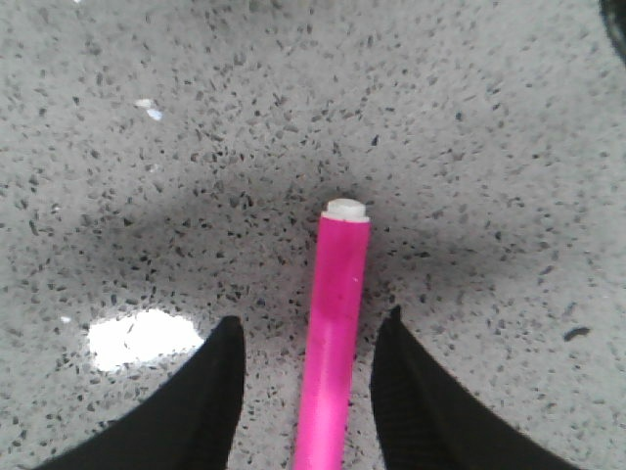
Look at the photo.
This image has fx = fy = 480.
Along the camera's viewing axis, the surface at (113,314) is 15 centimetres out.
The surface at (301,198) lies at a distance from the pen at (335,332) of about 4 centimetres.
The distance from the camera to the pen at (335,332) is 15 centimetres.
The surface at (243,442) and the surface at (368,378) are 5 centimetres apart.
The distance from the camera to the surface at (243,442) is 16 centimetres.
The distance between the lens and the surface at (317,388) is 16 centimetres.
